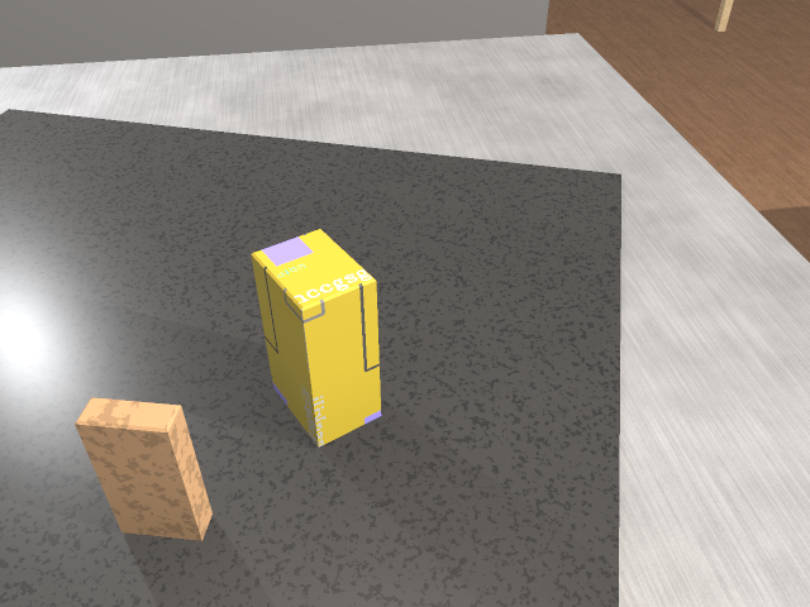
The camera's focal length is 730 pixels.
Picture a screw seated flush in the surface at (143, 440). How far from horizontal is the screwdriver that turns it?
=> 0 deg
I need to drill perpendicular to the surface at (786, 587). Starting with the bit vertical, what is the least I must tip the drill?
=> 0 deg
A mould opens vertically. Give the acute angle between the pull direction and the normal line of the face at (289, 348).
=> 90 deg
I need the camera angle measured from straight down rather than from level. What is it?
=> 51 deg
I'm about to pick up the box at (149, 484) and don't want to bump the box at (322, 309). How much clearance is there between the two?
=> 0.044 m
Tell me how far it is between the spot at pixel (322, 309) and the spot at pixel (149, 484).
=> 0.075 m
